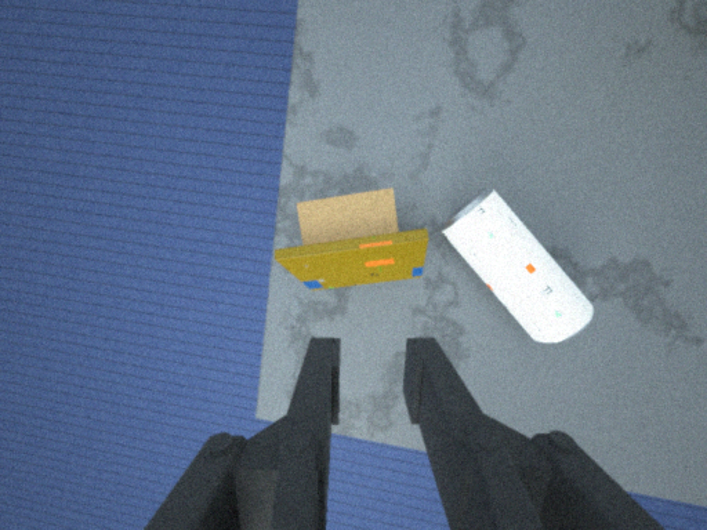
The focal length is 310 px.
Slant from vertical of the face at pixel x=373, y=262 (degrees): 25
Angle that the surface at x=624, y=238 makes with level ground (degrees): 0
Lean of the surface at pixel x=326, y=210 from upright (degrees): 90
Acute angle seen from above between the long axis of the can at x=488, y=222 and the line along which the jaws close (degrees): 48
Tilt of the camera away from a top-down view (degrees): 9
